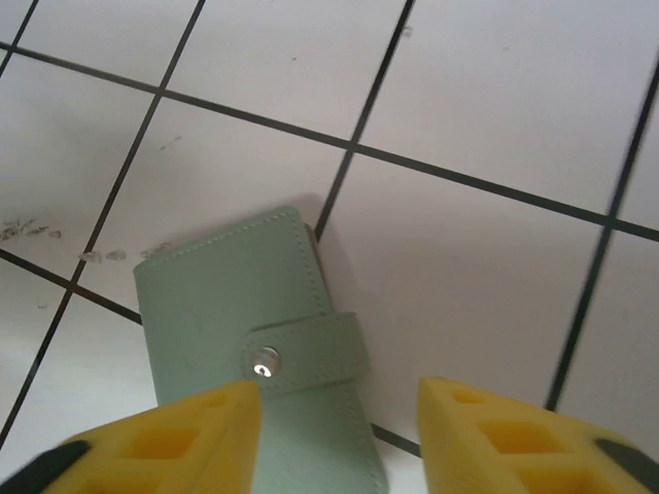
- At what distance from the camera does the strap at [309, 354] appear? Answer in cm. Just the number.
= 13.5
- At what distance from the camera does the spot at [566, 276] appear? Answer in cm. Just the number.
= 14.3
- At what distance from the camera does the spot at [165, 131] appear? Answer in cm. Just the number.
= 18.8
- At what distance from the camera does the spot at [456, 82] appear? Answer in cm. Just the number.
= 16.4
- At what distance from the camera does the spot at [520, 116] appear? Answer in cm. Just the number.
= 15.7
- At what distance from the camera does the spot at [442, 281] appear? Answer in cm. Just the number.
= 15.1
